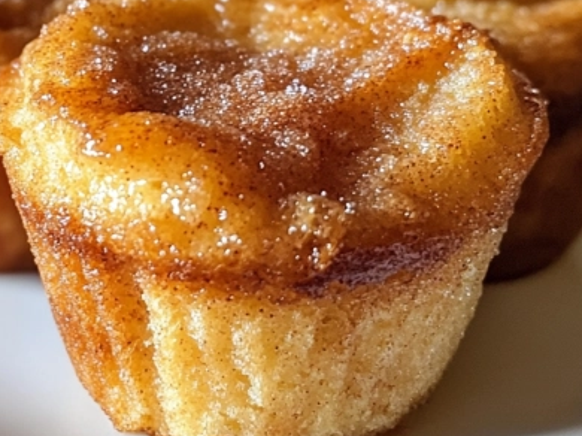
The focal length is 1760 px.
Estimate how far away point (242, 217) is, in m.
0.207
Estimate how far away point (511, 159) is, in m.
0.221
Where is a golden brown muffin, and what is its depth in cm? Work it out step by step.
Position in the image: (263, 202)
Edge pixels: (12, 188), (509, 211)
Size in the image = √((509 - 12)² + (211 - 188)²) = 498 px
True size ≈ 6.2 cm
Depth = focal length × true size / size in the image = 1760 × 6.2 / 498 = 21.9 cm
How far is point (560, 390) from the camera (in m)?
0.235
